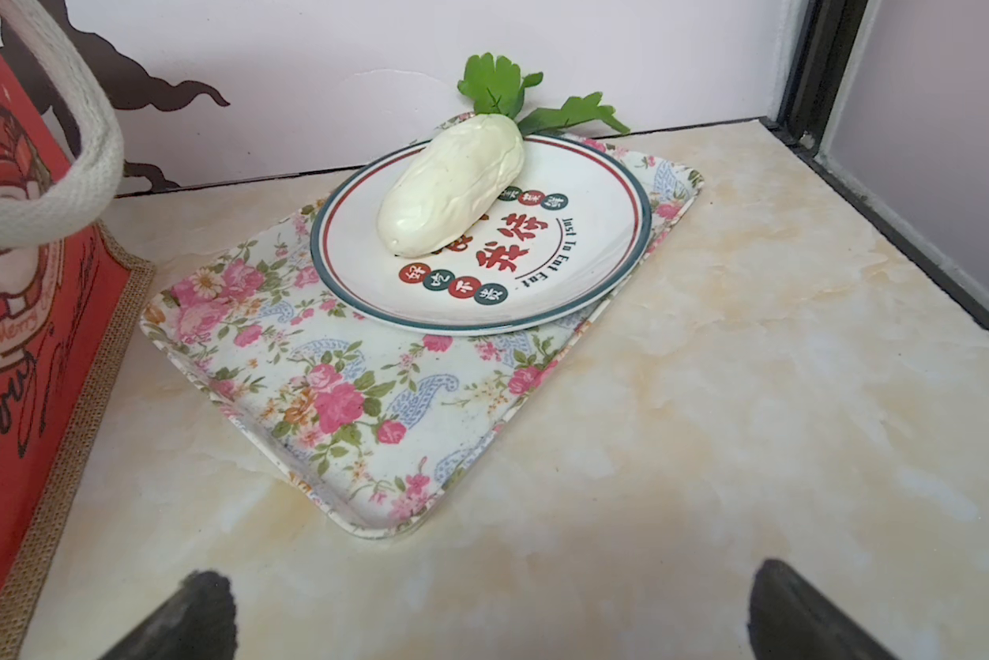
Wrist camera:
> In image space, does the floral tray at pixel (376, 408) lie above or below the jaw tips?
above
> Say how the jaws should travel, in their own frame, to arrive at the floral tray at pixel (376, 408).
55 mm left, 68 mm down and 140 mm forward
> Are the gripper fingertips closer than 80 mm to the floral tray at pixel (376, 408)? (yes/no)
no
